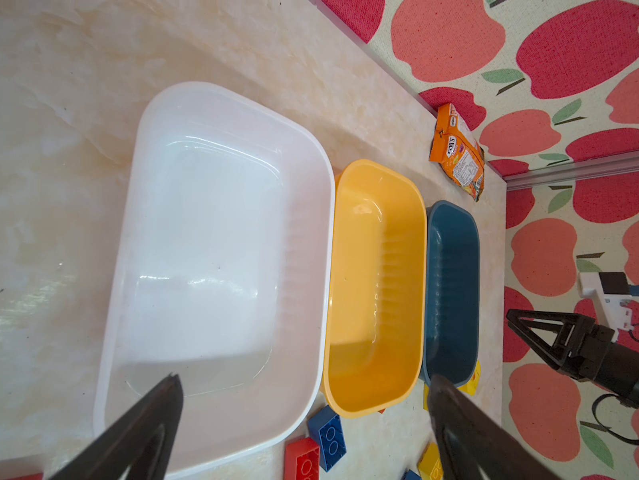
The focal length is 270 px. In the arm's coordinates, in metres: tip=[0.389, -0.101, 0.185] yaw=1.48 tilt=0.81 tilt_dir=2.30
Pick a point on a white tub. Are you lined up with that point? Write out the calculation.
White tub: at (220, 294)
Going straight down, the gripper lands at: (185, 315)
Gap right in the picture ≈ 0.030 m
Gap up in the picture ≈ 0.015 m
Picture right, in the arm's axes = (cos(yaw), sin(yaw)) = (cos(1.48), sin(1.48)) = (0.091, 0.996)
Picture up, in the arm's axes = (-sin(yaw), cos(yaw)) = (-0.996, 0.091)
Move = gap right × picture right + gap up × picture up = 0.030 × (0.091, 0.996) + 0.015 × (-0.996, 0.091) = (-0.012, 0.031) m
New position = tip + move = (0.389, -0.101) + (-0.012, 0.031) = (0.377, -0.070) m
Length of the move = √((-0.012)² + 0.031²) = 0.033 m
Lined up (within 0.02 m)? 0.033 ≥ 0.02, so no
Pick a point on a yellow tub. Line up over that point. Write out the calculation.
Yellow tub: at (375, 327)
Going straight down, the gripper lands at: (185, 315)
Gap right in the picture ≈ 0.251 m
Gap up in the picture ≈ -0.042 m
Picture right, in the arm's axes = (cos(yaw), sin(yaw)) = (cos(1.48), sin(1.48)) = (0.091, 0.996)
Picture up, in the arm's axes = (-sin(yaw), cos(yaw)) = (-0.996, 0.091)
Move = gap right × picture right + gap up × picture up = 0.251 × (0.091, 0.996) + (-0.042) × (-0.996, 0.091) = (0.065, 0.246) m
New position = tip + move = (0.389, -0.101) + (0.065, 0.246) = (0.454, 0.145) m
Length of the move = √(0.065² + 0.246²) = 0.254 m
Lined up before the move (within 0.02 m)? 0.254 ≥ 0.02, so no
